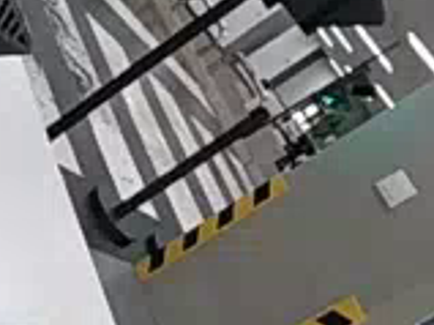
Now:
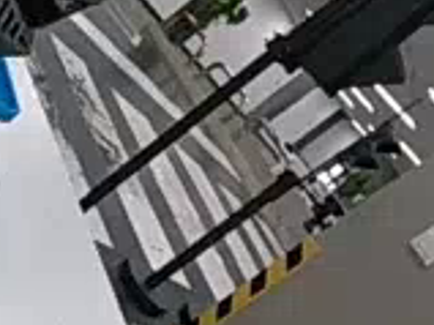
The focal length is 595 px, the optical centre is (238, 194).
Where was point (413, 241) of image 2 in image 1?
[379, 184]
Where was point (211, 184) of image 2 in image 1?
[183, 116]
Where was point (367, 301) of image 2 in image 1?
[330, 240]
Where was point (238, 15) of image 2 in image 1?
out of view
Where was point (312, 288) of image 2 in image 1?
[278, 224]
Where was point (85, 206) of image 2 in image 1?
[54, 133]
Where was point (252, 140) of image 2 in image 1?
[228, 74]
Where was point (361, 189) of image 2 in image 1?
[334, 131]
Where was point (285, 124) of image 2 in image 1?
[262, 59]
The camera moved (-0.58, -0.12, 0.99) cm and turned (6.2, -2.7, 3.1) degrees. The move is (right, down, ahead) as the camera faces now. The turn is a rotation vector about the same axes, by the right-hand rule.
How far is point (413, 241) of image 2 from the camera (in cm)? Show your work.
Same point in image 1: (379, 184)
Lens distortion: small
Corrected for the turn = (379, 184) rotated by (-6.2, 2.7, -3.1) degrees = (411, 240)
Shift in x = 411 − 413 = -2 px, too small to triangulate
Estimated depth ≈ 234.4 cm
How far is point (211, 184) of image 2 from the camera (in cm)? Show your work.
Same point in image 1: (183, 116)
Lens distortion: small
Corrected for the turn = (183, 116) rotated by (-6.2, 2.7, -3.1) degrees = (209, 183)
Shift in x = 209 − 211 = -2 px, too small to triangulate
Estimated depth ≈ 608.8 cm
